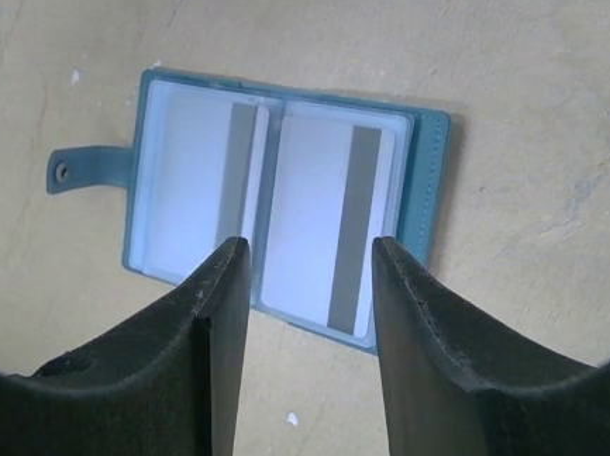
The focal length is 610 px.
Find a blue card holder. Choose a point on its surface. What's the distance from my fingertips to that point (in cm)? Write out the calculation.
Where the fingertips would meet: at (309, 248), depth ≈ 15.0 cm
Blue card holder: at (297, 169), depth ≈ 26.4 cm
Ahead = object depth − fingertip depth = 26.4 − 15.0 = 11.4 cm
Right of the fingertips ≈ -0.6 cm
Down from the fingertips ≈ -2.2 cm
Straight-line distance = √(ahead² + right² + down²) = √(11.4² + (-0.6)² + (-2.2)²) = 11.6 cm
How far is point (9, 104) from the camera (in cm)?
35.4
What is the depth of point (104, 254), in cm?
32.9
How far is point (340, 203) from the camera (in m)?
0.254
